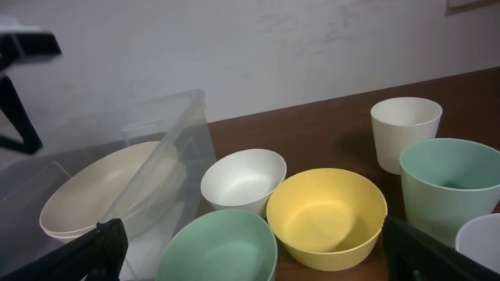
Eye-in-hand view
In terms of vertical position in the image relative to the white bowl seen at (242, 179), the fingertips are further down.
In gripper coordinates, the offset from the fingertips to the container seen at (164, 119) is 14.7 cm left, 8.0 cm down and 34.2 cm forward.
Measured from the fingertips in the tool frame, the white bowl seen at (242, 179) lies 1.0 cm left, 15.4 cm down and 26.8 cm forward.
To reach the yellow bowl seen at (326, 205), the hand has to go right.
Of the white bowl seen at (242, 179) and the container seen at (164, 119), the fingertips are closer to the white bowl.
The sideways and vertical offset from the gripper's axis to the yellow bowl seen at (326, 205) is 9.8 cm right and 13.6 cm down.
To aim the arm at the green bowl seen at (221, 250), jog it 3.2 cm left and 17.0 cm down.
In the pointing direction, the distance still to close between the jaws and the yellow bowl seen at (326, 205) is 18.3 cm.
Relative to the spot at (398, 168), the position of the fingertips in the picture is lower.
